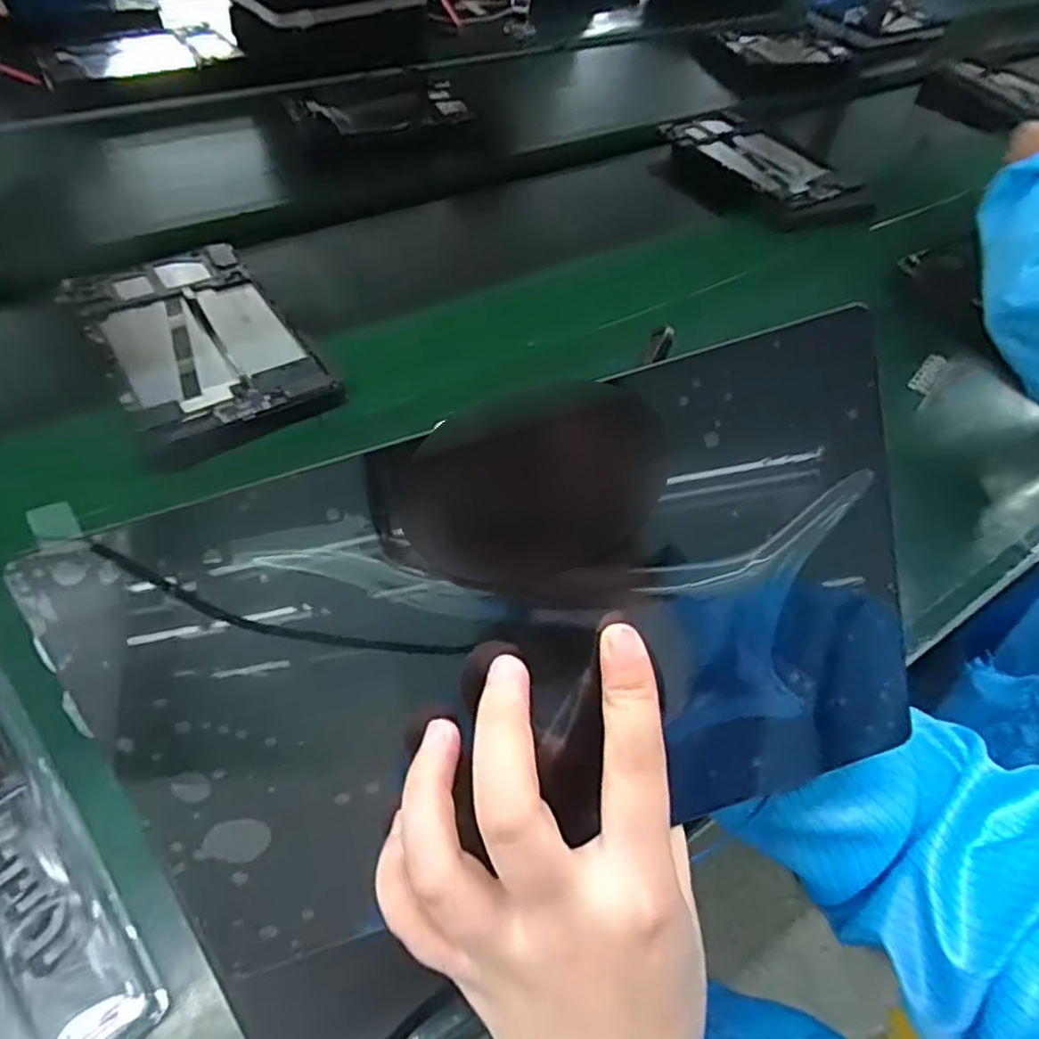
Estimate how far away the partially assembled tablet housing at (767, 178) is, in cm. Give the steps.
Endpoints: (663, 125), (852, 219)
Actual size ≈ 27.4 cm
Size in the image = √((852 - 663)² + (219 - 125)²) = 211 px
Focal length ≈ 680 px
Distance = focal length · actual size / size in the image = 680 · 27.4 / 211 = 88.3 cm
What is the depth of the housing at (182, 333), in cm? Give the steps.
Endpoints: (58, 290), (341, 398)
Actual size ≈ 25.9 cm
Size in the image = √((341 - 58)² + (398 - 290)²) = 303 px
Distance = focal length · actual size / size in the image = 680 · 25.9 / 303 = 58.1 cm
